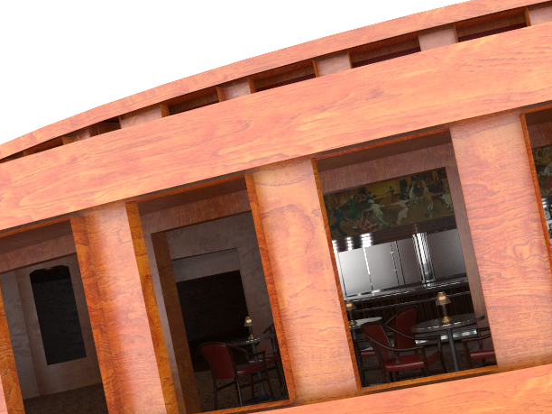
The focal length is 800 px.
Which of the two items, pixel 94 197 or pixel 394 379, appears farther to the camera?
pixel 394 379

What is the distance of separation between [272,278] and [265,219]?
0.37m

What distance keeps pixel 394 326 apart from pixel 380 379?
4.20ft

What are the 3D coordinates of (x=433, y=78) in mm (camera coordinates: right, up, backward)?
(905, 740, -4616)

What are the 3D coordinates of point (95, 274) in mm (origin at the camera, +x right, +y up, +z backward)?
(-1223, -460, -5455)

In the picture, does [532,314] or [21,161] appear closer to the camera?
[532,314]

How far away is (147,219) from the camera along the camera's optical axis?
821 cm

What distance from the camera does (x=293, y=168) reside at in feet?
16.5

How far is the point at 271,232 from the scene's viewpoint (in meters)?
5.05

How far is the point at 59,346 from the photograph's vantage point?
25244 mm

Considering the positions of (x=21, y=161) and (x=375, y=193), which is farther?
(x=375, y=193)

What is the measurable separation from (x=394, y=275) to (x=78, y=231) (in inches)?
474

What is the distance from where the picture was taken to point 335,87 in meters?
4.75

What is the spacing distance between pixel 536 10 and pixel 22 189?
4.87 metres

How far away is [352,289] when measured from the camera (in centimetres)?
1675

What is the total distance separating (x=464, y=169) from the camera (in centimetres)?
478

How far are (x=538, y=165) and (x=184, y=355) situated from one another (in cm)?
1078

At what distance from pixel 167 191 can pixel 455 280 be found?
9161mm

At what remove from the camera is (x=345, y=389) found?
4.90 m

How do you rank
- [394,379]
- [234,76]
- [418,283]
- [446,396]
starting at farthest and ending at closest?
1. [418,283]
2. [394,379]
3. [234,76]
4. [446,396]

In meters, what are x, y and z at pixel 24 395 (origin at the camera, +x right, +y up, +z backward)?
(-4.68, -3.52, -14.94)

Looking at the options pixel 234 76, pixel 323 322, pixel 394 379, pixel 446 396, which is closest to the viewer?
pixel 446 396

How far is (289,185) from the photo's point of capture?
16.5ft
